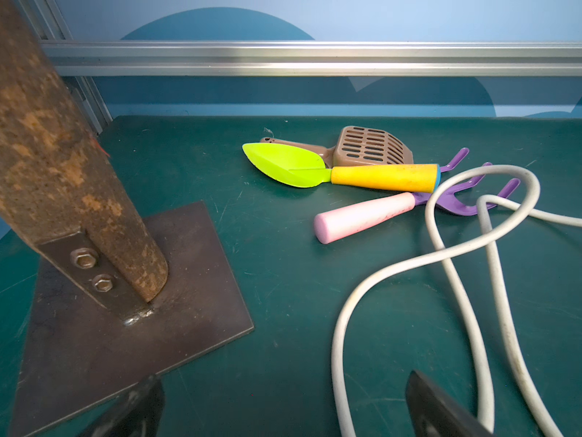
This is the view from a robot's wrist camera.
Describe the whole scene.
A green work surface holds a few small hand tools, including a lime green trowel with a yellow handle, a purple fork with a pink handle and a brown slotted scoop. A looped white cable lies on the right, and a rough brown post bolted to a dark metal base stands on the left. A metal rail and a blue patterned backdrop run along the back.

Find the distance between the plate at pixel x=190, y=291 and the camera.
17.8 cm

Where along the depth axis is the spot at pixel x=390, y=236, counting from the camera?
22.1 cm

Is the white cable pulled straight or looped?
The white cable is looped loosely across the surface.

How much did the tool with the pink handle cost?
The photo can't tell us its price.

